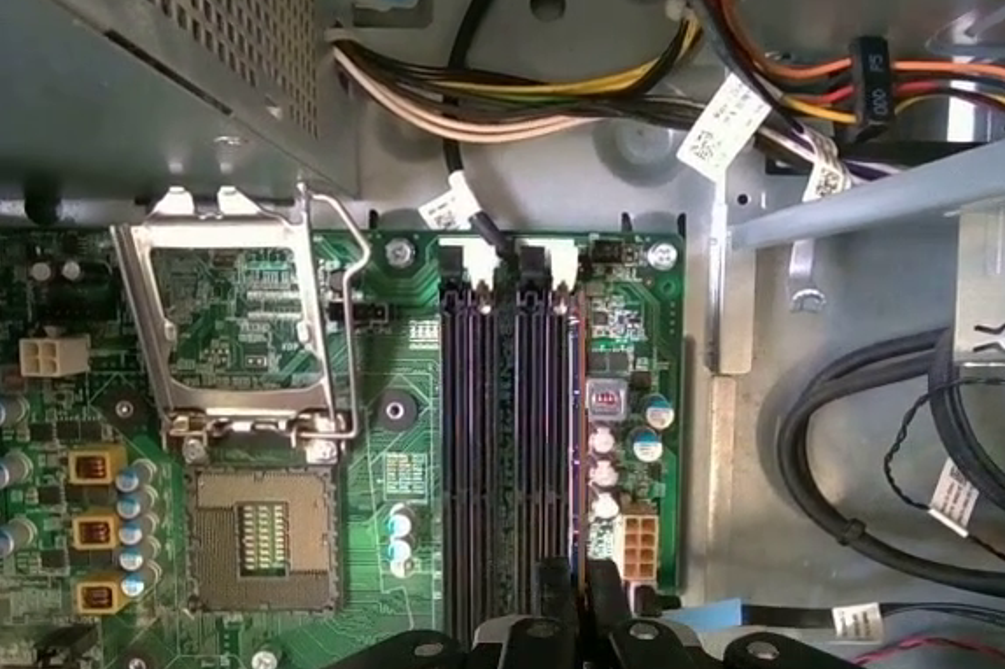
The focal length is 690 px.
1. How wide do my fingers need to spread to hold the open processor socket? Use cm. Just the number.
4.0
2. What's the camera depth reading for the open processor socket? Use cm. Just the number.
19.5
